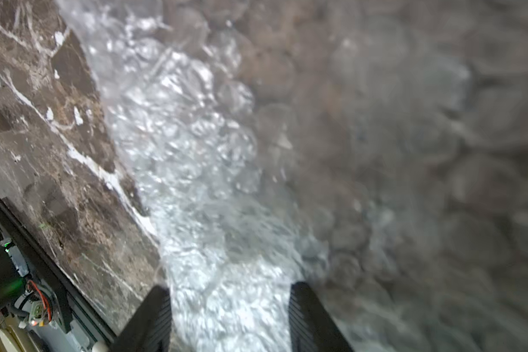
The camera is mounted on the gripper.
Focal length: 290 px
Q: Looking at the gripper, is the bubble wrap located at (364, 51) off to its left or its right? Tell me briefly.
A: Pretty sure it's right.
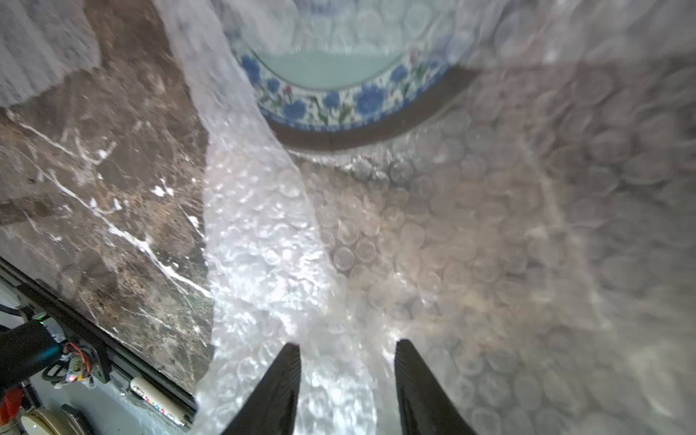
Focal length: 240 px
Q: Looking at the gripper, is the bubble wrap sheet located at (496, 236) off to its left or its right? Tell me briefly.
A: Pretty sure it's right.
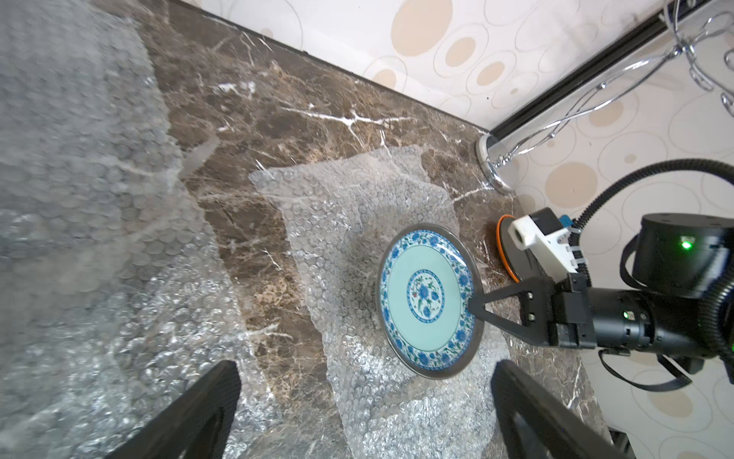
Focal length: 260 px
Q: Looking at the gripper, is the blue-patterned plate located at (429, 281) off to its left or its right? Tell me briefly.
A: Pretty sure it's right.
